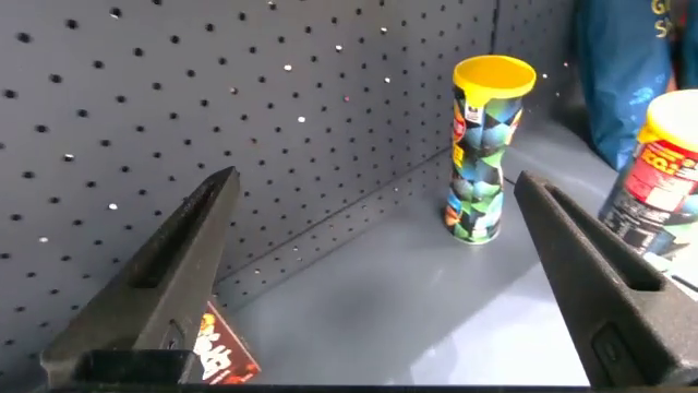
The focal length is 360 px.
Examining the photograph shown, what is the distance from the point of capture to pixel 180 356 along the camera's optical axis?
0.208ft

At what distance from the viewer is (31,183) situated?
0.23 m

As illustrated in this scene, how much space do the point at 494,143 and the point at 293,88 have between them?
0.617ft

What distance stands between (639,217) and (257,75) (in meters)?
0.32

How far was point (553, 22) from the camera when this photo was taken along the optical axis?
46.7 cm

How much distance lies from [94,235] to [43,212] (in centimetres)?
3.8

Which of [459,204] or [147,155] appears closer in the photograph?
[147,155]

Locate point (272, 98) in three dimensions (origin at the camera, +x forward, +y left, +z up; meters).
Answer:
(0.305, 0.066, 0.085)

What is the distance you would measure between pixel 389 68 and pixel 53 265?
0.33m

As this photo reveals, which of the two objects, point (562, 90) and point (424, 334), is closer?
point (424, 334)

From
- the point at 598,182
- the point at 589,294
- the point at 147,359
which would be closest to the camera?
the point at 147,359

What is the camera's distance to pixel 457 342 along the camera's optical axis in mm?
353

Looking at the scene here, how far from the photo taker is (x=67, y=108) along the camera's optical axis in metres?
0.23

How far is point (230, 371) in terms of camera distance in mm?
319

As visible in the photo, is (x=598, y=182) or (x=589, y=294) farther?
(x=598, y=182)

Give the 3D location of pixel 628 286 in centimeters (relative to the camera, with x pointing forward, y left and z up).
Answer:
(8.1, -6.2, -2.0)

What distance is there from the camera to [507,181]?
51.4cm

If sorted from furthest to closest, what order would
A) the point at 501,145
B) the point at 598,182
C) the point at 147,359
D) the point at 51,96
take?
1. the point at 598,182
2. the point at 501,145
3. the point at 51,96
4. the point at 147,359

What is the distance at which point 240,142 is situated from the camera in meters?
0.31

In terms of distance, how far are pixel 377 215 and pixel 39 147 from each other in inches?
13.40

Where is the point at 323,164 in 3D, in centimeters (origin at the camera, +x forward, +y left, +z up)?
(37.6, 2.8, 3.6)

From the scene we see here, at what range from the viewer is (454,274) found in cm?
41.0

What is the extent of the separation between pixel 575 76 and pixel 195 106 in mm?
571
